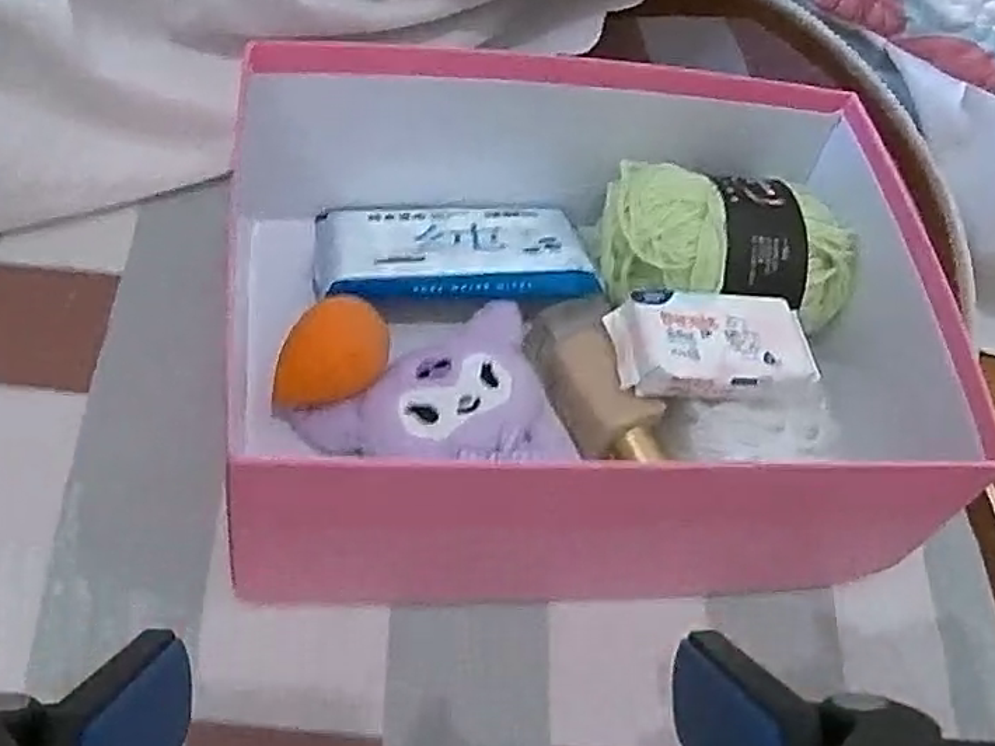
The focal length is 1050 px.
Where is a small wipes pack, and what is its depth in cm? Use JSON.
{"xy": [714, 348], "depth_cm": 41.6}
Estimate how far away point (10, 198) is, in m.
0.448
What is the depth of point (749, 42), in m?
0.481
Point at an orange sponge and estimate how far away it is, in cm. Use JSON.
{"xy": [331, 362], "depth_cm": 40.3}
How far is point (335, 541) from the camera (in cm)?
34.4
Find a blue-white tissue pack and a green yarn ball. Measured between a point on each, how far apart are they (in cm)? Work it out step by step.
Blue-white tissue pack: pixel (447, 250), depth ≈ 44.7 cm
Green yarn ball: pixel (735, 236), depth ≈ 43.2 cm
Difference across the image ≈ 12.3 cm
Depth difference = 44.7 - 43.2 = 1.5 cm
Straight-line distance = √(difference across the image² + depth difference²) = √(12.3² + 1.5²) = 12.4 cm
